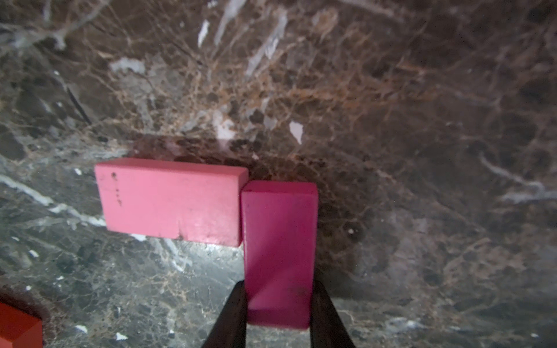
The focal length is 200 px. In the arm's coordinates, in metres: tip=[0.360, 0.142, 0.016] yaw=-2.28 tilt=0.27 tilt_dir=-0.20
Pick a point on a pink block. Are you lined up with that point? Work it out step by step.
Pink block: pixel (171, 199)
Going straight down, the gripper lands at: (277, 290)
Offset right in the picture: about -0.040 m
Offset up in the picture: about 0.046 m
Picture right, in the arm's axes = (cos(yaw), sin(yaw)) = (cos(-2.28), sin(-2.28)) = (-0.651, -0.759)
Picture up, in the arm's axes = (-sin(yaw), cos(yaw)) = (0.759, -0.651)
Move = offset right * picture right + offset up * picture up = -0.040 * (-0.651, -0.759) + 0.046 * (0.759, -0.651) = (0.061, 0.000) m
Target = tip + move = (0.360, 0.142) + (0.061, 0.000) = (0.421, 0.142) m
Length of the move = sqrt(0.061^2 + 0.000^2) = 0.061 m
Lined up (within 0.02 m)? 0.061 >= 0.02, so no
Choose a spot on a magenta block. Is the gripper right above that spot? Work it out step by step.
Magenta block: pixel (278, 250)
Going straight down, the gripper lands at: (277, 290)
Offset right in the picture: about 0.002 m
Offset up in the picture: about 0.028 m
Picture right, in the arm's axes = (cos(yaw), sin(yaw)) = (cos(-2.28), sin(-2.28)) = (-0.651, -0.759)
Picture up, in the arm's axes = (-sin(yaw), cos(yaw)) = (0.759, -0.651)
Move = offset right * picture right + offset up * picture up = 0.002 * (-0.651, -0.759) + 0.028 * (0.759, -0.651) = (0.020, -0.020) m
Target = tip + move = (0.360, 0.142) + (0.020, -0.020) = (0.380, 0.122) m
Length of the move = sqrt(0.020^2 + (-0.020)^2) = 0.028 m
Lined up (within 0.02 m)? 0.028 >= 0.02, so no
